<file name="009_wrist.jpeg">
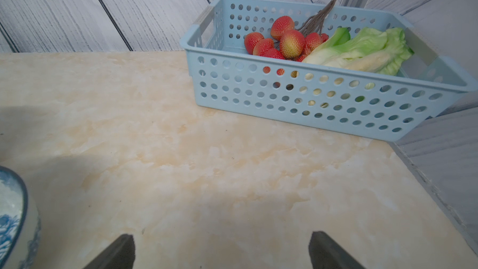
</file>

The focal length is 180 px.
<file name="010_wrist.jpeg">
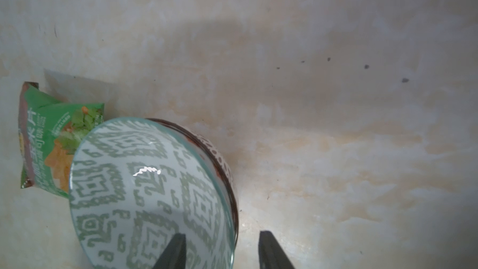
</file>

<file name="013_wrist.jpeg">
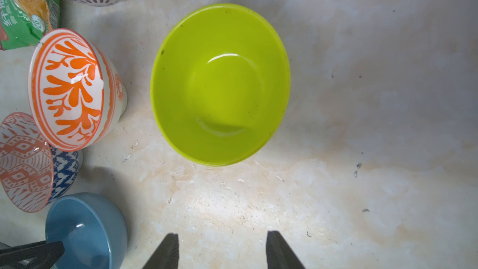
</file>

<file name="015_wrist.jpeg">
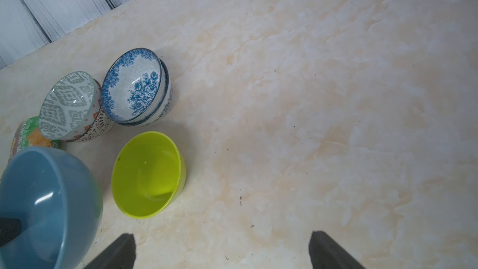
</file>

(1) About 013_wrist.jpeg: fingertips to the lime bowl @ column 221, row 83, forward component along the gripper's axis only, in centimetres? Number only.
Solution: 11.0
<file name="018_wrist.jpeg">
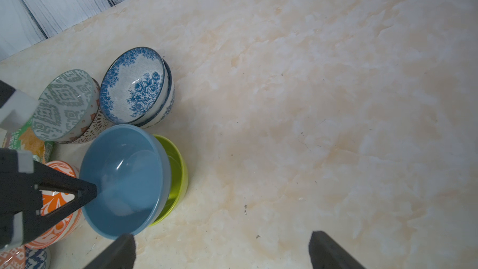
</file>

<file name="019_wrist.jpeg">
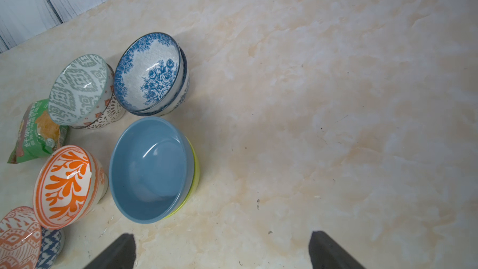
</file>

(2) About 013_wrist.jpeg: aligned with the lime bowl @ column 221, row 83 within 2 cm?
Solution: No.
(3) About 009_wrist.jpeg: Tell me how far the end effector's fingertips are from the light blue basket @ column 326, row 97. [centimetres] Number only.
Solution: 17.4
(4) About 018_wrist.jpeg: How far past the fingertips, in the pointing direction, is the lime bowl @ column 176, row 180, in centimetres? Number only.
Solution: 11.4
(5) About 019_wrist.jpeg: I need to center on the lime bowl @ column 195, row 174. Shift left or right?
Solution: left
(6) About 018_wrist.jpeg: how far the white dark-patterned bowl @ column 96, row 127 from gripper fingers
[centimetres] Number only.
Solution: 28.6
